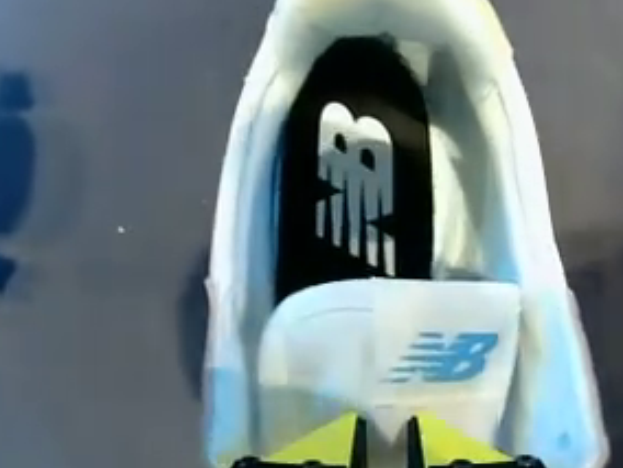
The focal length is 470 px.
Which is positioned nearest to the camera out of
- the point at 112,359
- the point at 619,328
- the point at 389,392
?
the point at 389,392

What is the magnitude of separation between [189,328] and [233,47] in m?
0.134

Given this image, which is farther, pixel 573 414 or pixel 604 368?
pixel 604 368

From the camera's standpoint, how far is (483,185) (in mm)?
126

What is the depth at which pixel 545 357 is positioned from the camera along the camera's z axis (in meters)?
0.094

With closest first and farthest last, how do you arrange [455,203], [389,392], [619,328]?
1. [389,392]
2. [455,203]
3. [619,328]

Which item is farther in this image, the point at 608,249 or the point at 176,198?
the point at 176,198

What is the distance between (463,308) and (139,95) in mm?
191

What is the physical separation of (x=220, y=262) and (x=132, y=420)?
148mm

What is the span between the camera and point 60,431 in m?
0.225

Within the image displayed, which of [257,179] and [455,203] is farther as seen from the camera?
[455,203]

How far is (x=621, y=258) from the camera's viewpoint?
17.6 centimetres

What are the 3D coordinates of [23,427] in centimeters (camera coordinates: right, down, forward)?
(-18.5, 11.6, 23.1)

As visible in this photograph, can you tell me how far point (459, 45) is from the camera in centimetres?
9.3

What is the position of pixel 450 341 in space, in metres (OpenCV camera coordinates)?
(0.032, 0.025, 0.102)

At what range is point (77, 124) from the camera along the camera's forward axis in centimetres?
22.5

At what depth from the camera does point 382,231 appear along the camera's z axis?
0.158m

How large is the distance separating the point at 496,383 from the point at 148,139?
0.189 meters

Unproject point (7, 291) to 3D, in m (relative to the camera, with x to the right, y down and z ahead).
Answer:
(-0.183, 0.032, 0.232)

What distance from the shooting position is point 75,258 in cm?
22.3

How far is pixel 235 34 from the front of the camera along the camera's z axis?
0.689 feet

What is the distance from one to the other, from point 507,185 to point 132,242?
0.574 feet

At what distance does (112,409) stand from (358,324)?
177 millimetres
